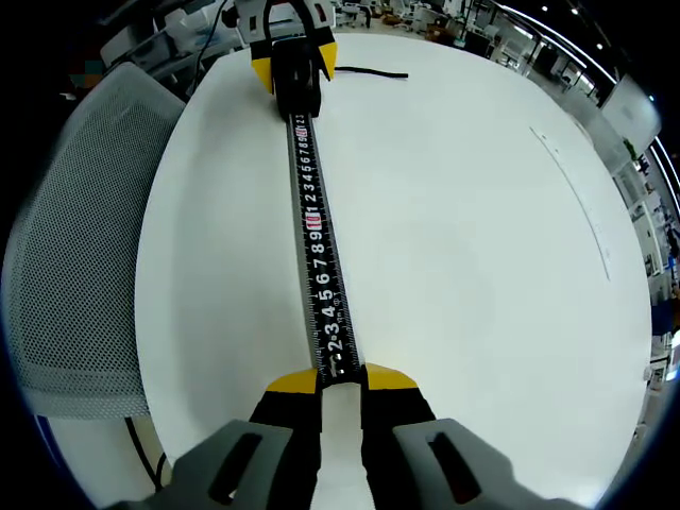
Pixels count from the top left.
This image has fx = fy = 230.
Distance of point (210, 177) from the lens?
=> Roughly 17.3 centimetres.
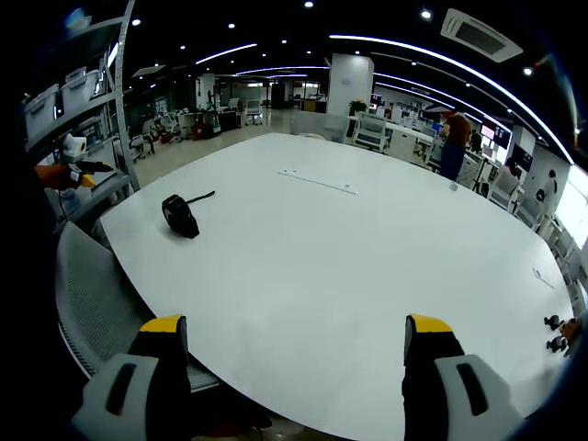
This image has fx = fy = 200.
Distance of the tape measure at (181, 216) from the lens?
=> Roughly 36.9 centimetres.
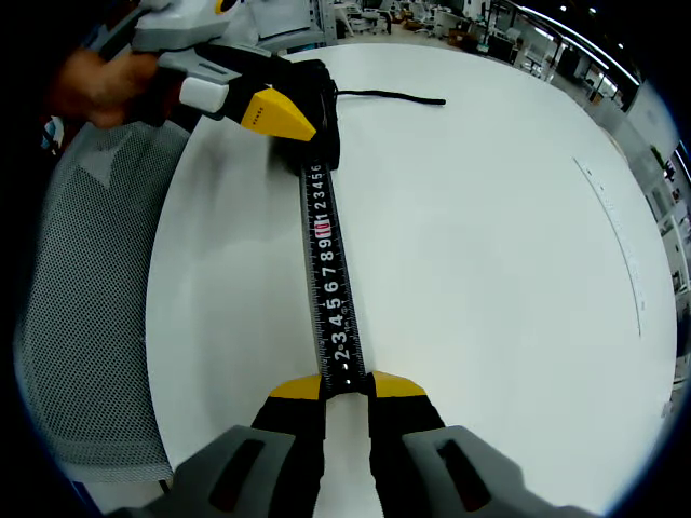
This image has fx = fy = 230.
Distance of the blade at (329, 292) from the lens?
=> Roughly 12.8 centimetres.
